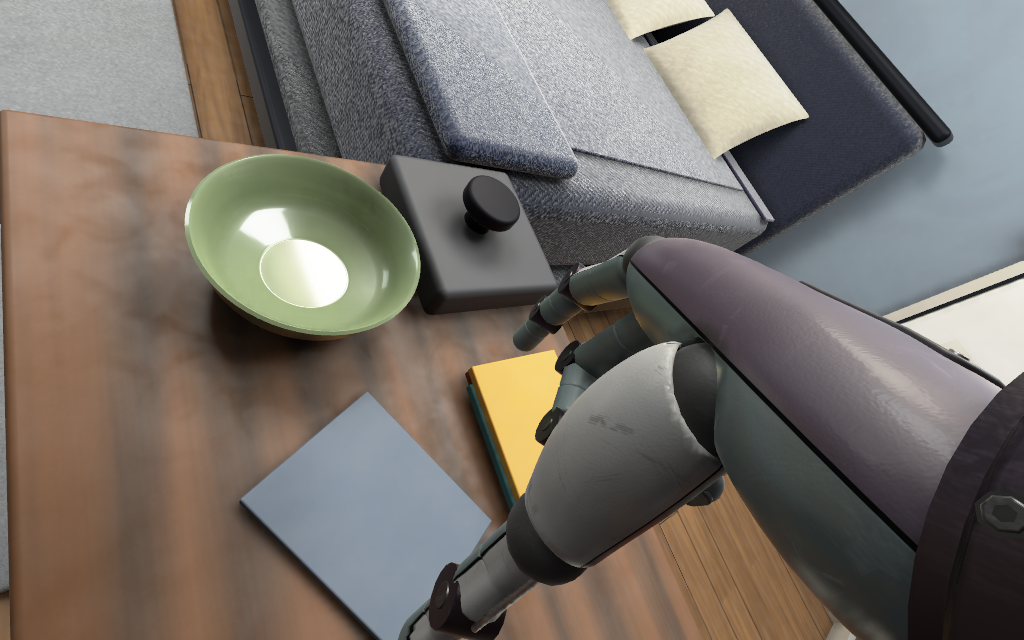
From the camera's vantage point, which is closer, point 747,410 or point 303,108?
point 747,410

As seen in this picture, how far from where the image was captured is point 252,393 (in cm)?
26.8

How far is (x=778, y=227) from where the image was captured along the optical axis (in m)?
1.762

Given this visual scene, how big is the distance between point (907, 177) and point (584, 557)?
2.168 metres

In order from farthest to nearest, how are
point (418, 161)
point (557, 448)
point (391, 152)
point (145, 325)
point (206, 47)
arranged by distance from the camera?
1. point (206, 47)
2. point (391, 152)
3. point (418, 161)
4. point (145, 325)
5. point (557, 448)

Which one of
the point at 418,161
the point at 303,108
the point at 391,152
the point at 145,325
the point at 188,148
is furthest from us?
the point at 303,108

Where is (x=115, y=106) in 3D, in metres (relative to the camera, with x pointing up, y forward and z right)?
(0.568, 1.138, -1.054)

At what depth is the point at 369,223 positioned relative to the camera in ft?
1.136

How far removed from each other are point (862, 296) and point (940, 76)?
0.797 meters

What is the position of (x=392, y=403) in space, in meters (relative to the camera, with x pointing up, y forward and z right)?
(-0.062, 0.316, -0.088)

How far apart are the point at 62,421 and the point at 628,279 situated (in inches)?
11.13

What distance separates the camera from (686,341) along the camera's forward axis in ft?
0.292

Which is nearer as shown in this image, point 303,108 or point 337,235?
point 337,235

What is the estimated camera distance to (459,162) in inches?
30.54

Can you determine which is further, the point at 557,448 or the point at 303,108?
the point at 303,108

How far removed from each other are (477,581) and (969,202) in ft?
7.058

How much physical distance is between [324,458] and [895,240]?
2126mm

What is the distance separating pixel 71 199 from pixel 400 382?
0.755 ft

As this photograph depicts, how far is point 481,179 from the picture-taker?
376 mm

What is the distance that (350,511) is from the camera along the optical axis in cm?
26.1

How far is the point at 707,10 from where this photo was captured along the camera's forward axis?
1808mm

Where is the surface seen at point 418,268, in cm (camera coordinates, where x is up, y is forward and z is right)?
(3.9, 32.1, -7.0)

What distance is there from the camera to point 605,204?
1050 mm
